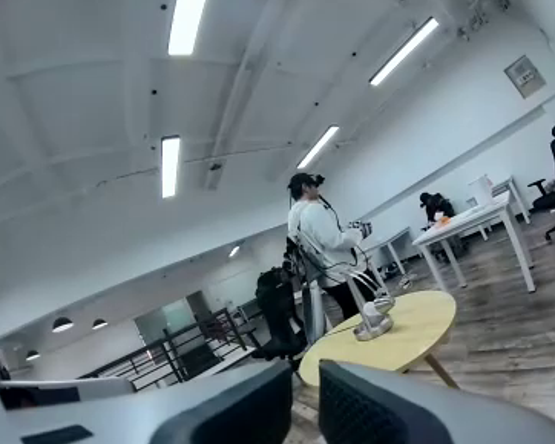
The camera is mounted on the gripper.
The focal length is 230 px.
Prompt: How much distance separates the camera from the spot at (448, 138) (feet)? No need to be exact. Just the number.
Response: 11

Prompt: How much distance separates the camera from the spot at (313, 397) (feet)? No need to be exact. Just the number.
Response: 5

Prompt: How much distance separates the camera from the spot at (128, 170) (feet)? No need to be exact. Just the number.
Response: 12

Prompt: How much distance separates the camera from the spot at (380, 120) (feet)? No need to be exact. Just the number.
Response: 15

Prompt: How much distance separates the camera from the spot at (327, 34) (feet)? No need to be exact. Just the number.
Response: 9

